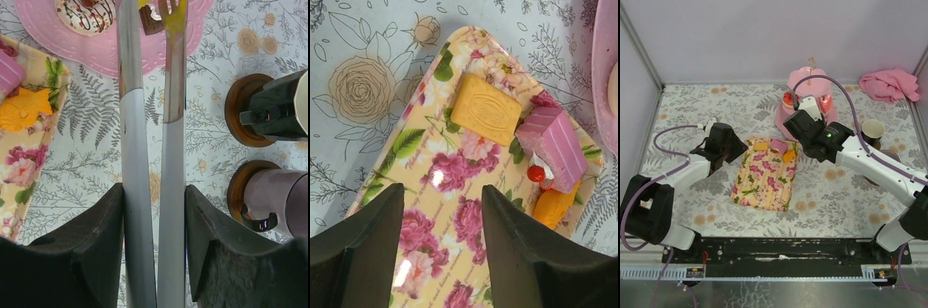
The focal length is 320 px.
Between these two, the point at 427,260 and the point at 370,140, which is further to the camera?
the point at 427,260

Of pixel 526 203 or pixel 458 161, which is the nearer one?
pixel 458 161

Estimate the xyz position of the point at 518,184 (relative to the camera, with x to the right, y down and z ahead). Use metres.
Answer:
(0.045, 0.025, 0.272)

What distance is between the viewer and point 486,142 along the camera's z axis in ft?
0.798

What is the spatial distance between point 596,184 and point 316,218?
0.283m

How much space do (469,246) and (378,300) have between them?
0.535 ft

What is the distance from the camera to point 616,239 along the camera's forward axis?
0.406m

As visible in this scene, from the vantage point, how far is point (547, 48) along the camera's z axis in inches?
10.47

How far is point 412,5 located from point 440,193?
4.89 inches

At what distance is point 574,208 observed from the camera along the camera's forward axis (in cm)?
31.7

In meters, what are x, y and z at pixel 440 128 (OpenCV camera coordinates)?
(-0.016, -0.017, 0.218)

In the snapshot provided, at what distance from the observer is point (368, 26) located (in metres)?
0.179

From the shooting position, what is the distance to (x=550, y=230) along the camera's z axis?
0.093 meters

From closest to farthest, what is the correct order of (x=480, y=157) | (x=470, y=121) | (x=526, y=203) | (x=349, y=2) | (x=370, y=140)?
(x=349, y=2) → (x=370, y=140) → (x=470, y=121) → (x=480, y=157) → (x=526, y=203)

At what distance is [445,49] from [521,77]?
0.229 feet

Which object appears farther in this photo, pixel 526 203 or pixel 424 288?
pixel 526 203

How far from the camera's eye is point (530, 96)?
253 millimetres

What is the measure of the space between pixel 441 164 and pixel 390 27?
0.308 feet

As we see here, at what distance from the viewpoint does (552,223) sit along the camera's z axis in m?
0.286

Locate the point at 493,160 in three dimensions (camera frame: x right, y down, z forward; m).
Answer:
(0.022, 0.005, 0.251)

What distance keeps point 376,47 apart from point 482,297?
0.216 metres

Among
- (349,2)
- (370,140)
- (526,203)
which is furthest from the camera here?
(526,203)

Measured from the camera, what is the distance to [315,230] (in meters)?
0.187
